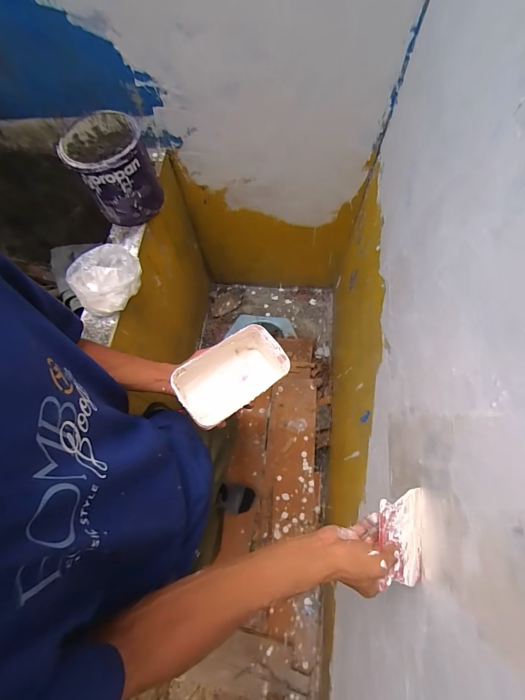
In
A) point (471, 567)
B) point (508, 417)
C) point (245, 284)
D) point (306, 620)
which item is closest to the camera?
point (508, 417)

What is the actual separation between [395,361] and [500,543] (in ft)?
1.200

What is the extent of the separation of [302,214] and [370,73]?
0.443 meters

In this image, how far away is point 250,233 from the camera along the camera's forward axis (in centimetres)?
126.2

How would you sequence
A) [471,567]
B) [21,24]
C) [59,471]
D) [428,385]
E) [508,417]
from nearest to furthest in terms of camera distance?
[59,471]
[508,417]
[471,567]
[428,385]
[21,24]

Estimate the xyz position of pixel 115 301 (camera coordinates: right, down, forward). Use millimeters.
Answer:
(-337, -112, 726)

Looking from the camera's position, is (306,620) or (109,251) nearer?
(109,251)

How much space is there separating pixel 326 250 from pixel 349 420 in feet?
2.283

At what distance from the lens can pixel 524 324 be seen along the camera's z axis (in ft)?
0.988

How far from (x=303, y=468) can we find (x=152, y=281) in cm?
92.2

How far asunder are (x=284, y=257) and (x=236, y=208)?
0.307 metres

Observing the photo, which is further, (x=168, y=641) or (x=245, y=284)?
(x=245, y=284)

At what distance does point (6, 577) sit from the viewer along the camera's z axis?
209mm

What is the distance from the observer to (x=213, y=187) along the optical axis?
1.063 meters

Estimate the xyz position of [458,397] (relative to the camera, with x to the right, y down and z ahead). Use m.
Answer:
(0.251, 0.061, 0.406)

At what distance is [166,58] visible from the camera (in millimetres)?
731

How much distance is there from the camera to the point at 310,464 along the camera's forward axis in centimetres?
129.4

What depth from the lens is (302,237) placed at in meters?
1.261

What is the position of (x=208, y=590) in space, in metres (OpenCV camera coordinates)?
(-0.063, 0.279, 0.366)

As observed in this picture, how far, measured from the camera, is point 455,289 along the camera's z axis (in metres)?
0.431

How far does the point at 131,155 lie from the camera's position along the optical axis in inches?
26.74

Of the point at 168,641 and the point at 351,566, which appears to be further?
the point at 351,566

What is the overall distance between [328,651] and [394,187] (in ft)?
4.788
